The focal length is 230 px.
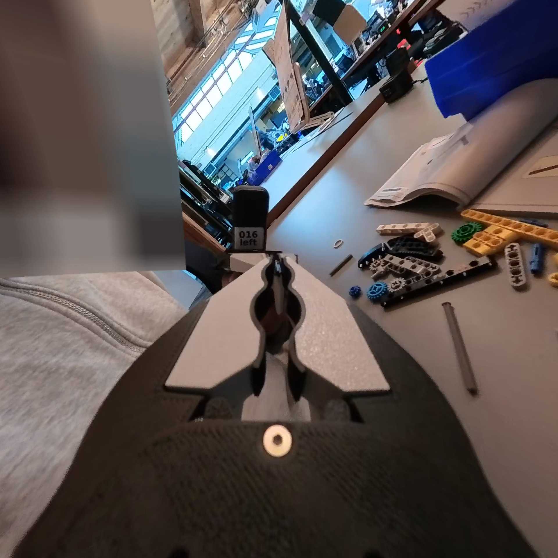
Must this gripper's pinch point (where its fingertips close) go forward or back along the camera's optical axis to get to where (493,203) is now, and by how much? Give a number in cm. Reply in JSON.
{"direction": "forward", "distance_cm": 4.9}

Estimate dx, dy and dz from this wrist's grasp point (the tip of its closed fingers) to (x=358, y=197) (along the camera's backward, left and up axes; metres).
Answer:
(-0.275, -0.145, 0.135)

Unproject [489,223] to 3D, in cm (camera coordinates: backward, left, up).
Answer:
(-18.9, -17.0, 4.4)

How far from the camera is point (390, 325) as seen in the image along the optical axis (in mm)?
204

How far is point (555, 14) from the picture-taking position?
179 mm

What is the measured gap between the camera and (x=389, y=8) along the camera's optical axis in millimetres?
2944

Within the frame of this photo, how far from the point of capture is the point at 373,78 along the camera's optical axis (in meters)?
2.71

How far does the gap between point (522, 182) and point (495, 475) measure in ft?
0.71

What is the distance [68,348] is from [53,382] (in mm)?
26

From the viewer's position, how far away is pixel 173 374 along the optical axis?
6.7cm

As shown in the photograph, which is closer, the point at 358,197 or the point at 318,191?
the point at 358,197

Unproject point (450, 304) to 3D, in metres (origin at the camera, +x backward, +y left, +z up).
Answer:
(-0.173, -0.127, -0.019)

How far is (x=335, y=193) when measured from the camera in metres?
0.53

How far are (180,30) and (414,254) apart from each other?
6.50m

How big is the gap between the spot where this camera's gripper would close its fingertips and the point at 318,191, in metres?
0.55

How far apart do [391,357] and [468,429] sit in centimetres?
10.3

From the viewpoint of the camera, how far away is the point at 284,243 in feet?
1.87

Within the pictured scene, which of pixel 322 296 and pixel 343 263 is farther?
pixel 343 263

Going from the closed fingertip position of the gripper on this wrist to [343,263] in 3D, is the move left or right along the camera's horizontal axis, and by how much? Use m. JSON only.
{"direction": "right", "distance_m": 0.087}

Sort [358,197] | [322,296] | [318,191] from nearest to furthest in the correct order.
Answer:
1. [322,296]
2. [358,197]
3. [318,191]

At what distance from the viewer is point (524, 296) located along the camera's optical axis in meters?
0.15

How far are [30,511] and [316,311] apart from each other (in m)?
0.17

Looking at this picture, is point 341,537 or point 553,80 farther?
point 553,80

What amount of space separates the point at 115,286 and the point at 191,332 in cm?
21.9

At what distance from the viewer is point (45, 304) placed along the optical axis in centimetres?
17.9

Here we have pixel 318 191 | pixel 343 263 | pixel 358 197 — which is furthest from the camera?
pixel 318 191

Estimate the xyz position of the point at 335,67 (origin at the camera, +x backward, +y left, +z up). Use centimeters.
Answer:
(-437.6, -106.2, 395.2)
